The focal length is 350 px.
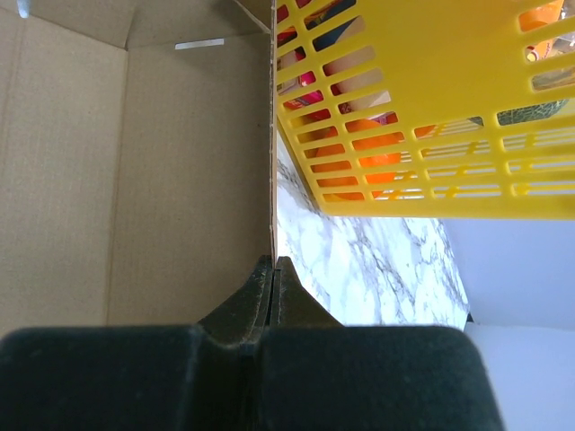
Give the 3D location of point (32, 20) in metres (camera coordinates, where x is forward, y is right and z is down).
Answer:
(0.181, -0.133, -0.102)

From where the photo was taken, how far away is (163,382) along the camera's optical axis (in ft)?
0.10

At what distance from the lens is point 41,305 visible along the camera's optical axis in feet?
0.55

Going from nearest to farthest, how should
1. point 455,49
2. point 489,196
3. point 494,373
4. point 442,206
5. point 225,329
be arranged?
point 225,329
point 455,49
point 489,196
point 442,206
point 494,373

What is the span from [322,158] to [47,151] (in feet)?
0.63

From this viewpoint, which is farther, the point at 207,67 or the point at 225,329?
the point at 207,67

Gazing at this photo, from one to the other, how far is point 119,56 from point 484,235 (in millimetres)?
579

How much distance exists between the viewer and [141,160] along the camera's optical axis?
0.642ft

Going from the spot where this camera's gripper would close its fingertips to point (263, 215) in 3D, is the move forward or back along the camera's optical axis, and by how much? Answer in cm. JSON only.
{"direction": "forward", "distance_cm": 2.3}

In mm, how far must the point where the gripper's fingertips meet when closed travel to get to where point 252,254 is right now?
25

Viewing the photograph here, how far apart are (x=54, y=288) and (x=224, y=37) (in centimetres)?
15.8

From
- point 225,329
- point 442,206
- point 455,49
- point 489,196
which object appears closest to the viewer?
point 225,329

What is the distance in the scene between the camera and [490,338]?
637 mm

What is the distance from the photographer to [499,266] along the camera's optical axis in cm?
59.4

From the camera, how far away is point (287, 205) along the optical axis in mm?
310

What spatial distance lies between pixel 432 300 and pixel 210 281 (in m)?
0.45

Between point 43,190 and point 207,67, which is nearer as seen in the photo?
point 43,190

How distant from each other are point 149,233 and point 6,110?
8.8cm

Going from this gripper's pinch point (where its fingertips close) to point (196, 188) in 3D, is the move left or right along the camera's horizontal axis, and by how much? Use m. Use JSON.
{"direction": "left", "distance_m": 0.043}

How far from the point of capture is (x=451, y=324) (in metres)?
0.58

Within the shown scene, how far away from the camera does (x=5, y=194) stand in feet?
0.54

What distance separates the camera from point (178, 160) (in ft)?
0.62

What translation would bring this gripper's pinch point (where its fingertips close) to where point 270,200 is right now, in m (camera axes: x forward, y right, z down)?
(0.022, -0.003, -0.028)

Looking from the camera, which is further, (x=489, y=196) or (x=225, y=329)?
(x=489, y=196)

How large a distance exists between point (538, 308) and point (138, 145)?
67.2cm

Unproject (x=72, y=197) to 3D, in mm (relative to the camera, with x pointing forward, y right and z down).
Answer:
(182, -113, -11)

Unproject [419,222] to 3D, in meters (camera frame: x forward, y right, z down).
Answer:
(0.527, 0.193, 0.007)
